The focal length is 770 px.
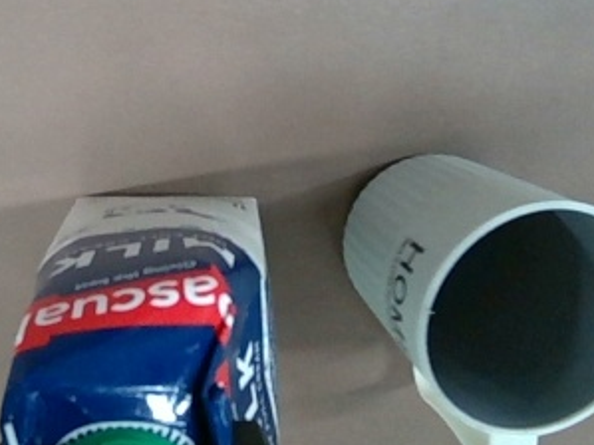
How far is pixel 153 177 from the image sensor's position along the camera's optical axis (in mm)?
319

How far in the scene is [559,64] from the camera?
346mm

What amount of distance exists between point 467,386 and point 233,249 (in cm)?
13.1

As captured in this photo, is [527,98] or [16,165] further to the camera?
[527,98]

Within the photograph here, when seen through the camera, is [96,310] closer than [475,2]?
Yes

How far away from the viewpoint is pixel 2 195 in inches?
12.09

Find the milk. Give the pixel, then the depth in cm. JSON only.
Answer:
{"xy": [138, 370], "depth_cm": 14.7}

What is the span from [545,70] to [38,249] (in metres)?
0.229

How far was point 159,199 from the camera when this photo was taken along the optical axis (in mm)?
286

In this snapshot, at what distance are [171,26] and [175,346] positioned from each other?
0.606 ft

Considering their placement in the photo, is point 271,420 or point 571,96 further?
point 571,96

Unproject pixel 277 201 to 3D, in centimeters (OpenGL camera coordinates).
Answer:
(-0.9, 0.9, -33.4)

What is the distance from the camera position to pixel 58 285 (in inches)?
6.87

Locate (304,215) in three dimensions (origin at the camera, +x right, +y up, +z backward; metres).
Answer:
(0.002, 0.003, -0.339)

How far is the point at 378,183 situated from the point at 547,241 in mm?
68

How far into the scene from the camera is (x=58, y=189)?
0.311 metres

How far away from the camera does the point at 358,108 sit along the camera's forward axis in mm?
331

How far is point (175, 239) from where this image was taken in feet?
0.674
